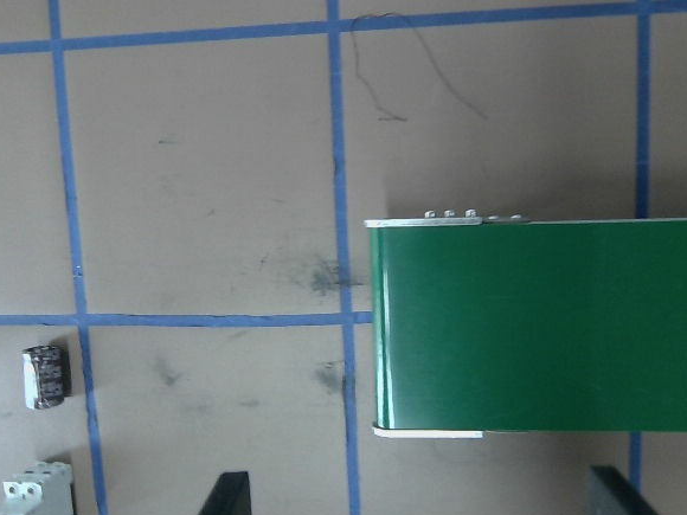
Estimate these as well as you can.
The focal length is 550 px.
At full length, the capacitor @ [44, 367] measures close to 5.6 cm.
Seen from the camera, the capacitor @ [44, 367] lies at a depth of 47.9 cm.
